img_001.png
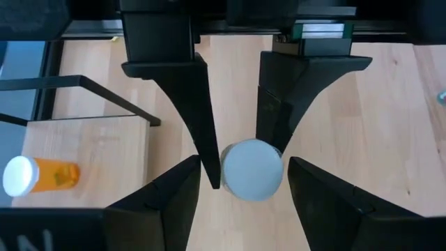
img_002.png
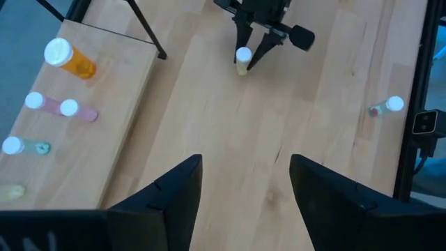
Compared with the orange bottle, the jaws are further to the right in the image.
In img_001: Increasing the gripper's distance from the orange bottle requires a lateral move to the right.
